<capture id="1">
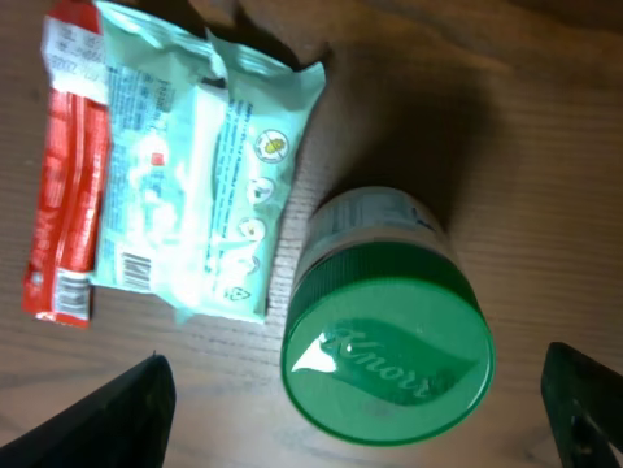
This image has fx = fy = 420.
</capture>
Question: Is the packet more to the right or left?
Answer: left

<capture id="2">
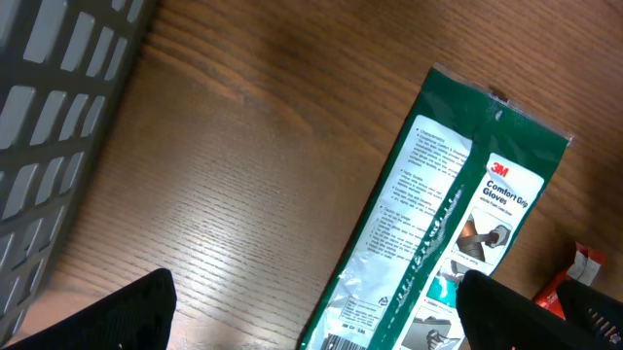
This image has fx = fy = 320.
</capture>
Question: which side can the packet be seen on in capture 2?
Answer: right

